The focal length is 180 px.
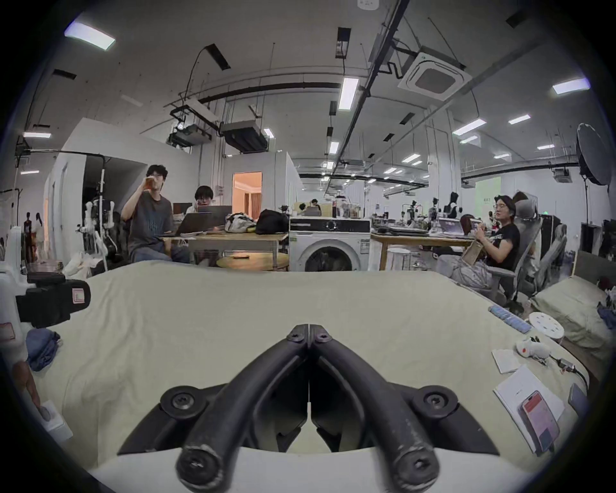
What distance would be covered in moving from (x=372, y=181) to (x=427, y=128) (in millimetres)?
3514

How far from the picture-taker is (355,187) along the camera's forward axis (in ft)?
25.625

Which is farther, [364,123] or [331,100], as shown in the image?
[364,123]

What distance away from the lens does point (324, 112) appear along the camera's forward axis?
6.020 m

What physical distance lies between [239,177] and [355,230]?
6115 mm

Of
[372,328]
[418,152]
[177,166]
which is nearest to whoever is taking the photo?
[372,328]

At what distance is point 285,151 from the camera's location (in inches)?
227.61

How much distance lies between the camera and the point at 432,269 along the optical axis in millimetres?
2693

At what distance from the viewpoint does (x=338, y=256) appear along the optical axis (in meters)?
1.312

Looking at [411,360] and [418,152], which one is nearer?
[411,360]

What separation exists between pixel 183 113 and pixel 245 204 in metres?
4.083

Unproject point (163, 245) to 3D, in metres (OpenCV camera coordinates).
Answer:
(-1.232, -0.014, 1.237)

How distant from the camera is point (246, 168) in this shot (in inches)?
226.98

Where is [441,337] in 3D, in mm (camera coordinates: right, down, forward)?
(355, 241, 362)

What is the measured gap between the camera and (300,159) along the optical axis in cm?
800.2

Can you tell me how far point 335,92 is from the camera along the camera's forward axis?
4.675 metres

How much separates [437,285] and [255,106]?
7.454 metres

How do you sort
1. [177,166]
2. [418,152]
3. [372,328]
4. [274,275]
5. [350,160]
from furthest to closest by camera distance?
[350,160]
[418,152]
[177,166]
[274,275]
[372,328]

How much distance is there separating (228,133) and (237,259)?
449.7cm

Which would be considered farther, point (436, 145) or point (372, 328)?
point (436, 145)

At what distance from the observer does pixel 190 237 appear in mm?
1046

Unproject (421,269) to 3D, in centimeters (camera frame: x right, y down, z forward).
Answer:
(192.6, 38.1, 271.2)

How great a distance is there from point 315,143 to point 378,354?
29.540 ft
